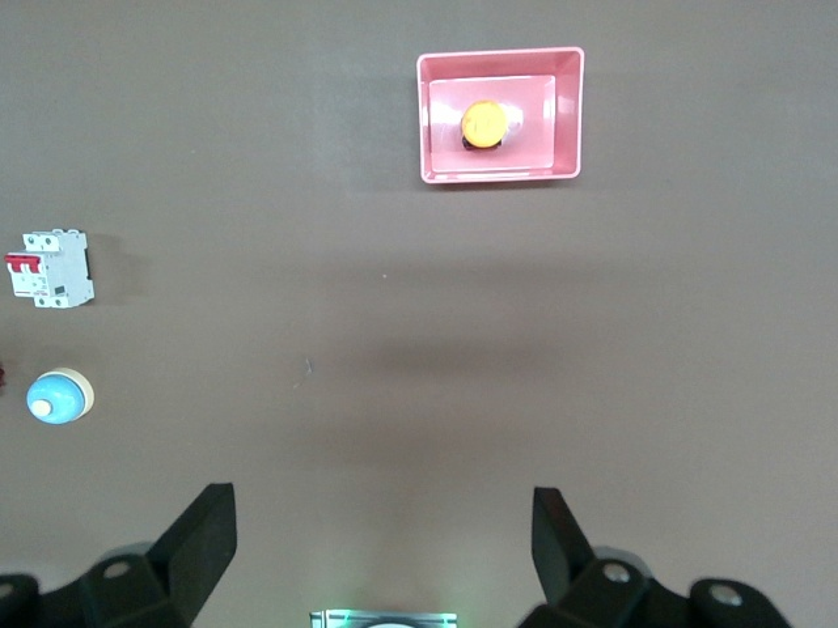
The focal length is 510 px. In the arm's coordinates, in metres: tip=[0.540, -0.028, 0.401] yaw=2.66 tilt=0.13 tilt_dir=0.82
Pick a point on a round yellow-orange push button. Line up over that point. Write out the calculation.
Round yellow-orange push button: at (485, 123)
Where the gripper would land: (421, 283)
Offset right in the image ≈ 0.059 m
Offset up in the image ≈ 0.155 m
Image right, in the arm's axes = (cos(yaw), sin(yaw)) = (cos(2.66), sin(2.66)) = (-0.886, 0.463)
Image up, in the arm's axes = (-sin(yaw), cos(yaw)) = (-0.463, -0.886)
Move = offset right × image right + offset up × image up = 0.059 × (-0.886, 0.463) + 0.155 × (-0.463, -0.886) = (-0.124, -0.110) m
Goal = tip + move = (0.540, -0.028) + (-0.124, -0.110) = (0.416, -0.138) m
Distance to move = √((-0.124)² + (-0.110)²) = 0.166 m
Lined up before moving (within 0.02 m)? 0.166 ≥ 0.02, so no
